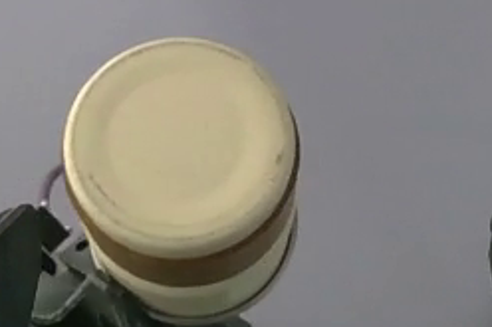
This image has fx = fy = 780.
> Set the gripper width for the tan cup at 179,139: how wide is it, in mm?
Roughly 67 mm
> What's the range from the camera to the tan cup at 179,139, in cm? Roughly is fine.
Roughly 23 cm
